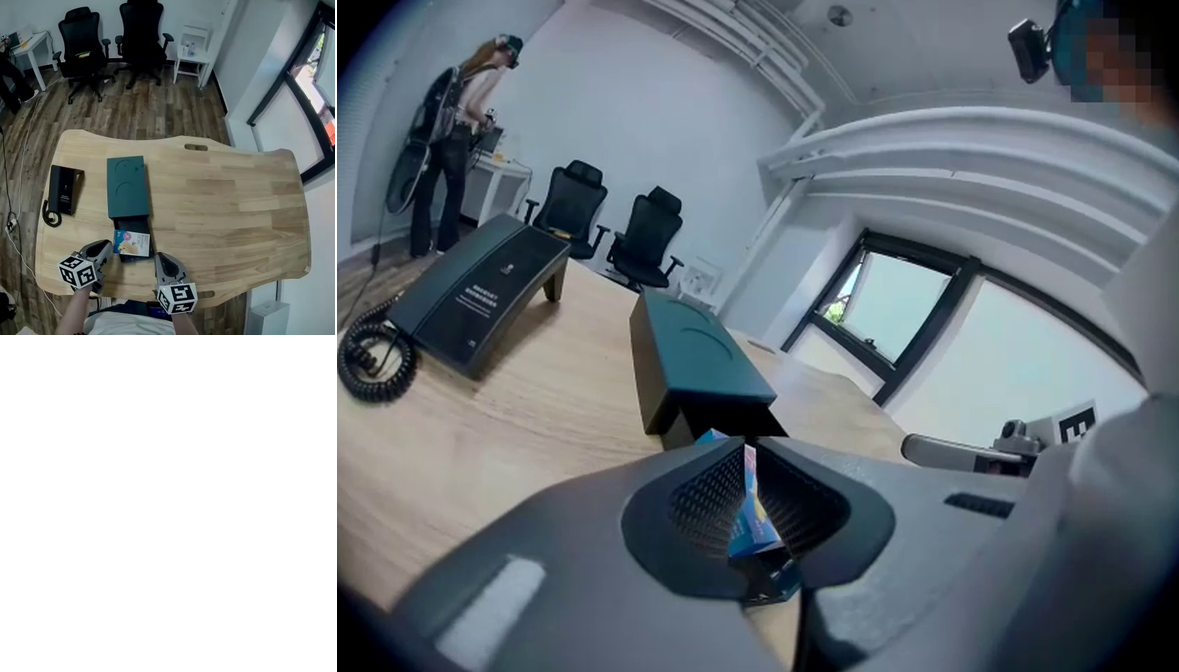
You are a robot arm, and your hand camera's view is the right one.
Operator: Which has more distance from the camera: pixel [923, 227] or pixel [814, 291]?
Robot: Pixel [814, 291].
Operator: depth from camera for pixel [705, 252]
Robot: 7.4 ft.
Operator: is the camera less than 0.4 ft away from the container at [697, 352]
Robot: No.
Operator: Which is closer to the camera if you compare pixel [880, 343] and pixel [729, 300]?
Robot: Pixel [880, 343].
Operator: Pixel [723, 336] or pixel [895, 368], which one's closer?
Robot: Pixel [723, 336].
